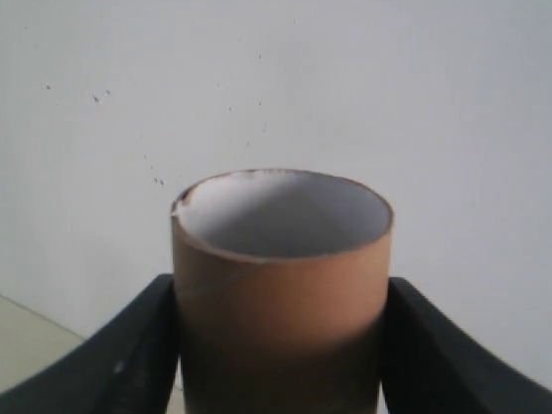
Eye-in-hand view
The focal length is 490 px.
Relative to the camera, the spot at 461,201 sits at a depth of 0.447 meters.
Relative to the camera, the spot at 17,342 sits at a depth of 0.859 meters.
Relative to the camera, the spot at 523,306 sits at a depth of 0.447 meters.
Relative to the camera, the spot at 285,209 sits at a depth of 0.125 meters.
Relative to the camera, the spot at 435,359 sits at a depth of 0.084 meters.
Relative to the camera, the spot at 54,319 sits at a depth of 0.920 meters.
